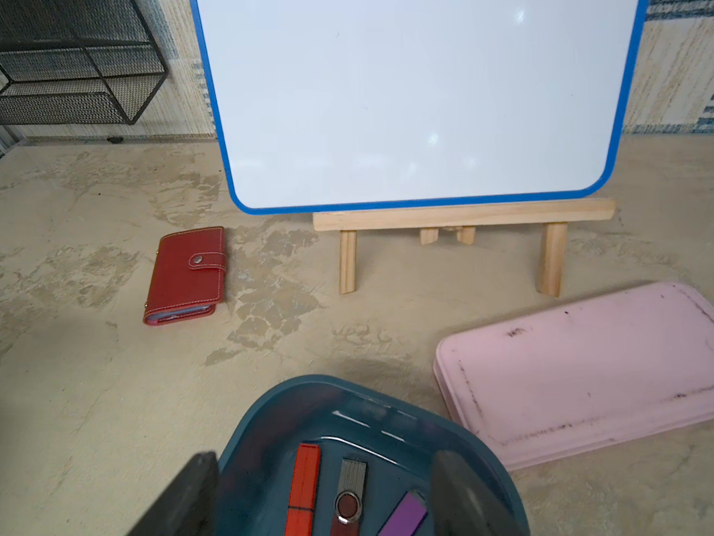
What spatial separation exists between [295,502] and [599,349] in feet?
0.771

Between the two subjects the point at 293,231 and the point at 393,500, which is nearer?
the point at 393,500

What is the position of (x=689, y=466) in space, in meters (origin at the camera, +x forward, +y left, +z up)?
(0.259, -0.213, -0.119)

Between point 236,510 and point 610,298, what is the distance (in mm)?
308

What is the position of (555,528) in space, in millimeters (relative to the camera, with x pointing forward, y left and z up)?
(242, -122, -151)

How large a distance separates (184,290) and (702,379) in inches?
16.41

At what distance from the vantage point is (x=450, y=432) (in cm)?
21.8

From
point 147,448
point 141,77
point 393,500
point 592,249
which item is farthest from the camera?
point 141,77

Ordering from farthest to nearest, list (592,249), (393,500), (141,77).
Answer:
(141,77) → (592,249) → (393,500)

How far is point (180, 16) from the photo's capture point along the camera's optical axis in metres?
0.479

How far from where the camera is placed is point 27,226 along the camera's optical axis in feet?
1.599

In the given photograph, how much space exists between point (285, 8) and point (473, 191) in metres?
0.188

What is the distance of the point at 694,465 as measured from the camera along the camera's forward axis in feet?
0.850

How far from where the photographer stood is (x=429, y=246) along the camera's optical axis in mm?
394

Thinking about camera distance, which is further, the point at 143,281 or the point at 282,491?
the point at 143,281

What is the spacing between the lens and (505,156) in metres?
0.286

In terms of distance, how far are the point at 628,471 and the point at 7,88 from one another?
93.9cm

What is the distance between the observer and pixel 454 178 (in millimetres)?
296

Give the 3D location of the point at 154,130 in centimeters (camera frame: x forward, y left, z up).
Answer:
(60.4, 35.0, 22.0)

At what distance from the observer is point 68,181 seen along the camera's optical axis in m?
0.552

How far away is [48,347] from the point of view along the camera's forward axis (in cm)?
35.4

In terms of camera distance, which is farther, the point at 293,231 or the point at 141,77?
the point at 141,77

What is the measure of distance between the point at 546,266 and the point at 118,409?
0.389 m
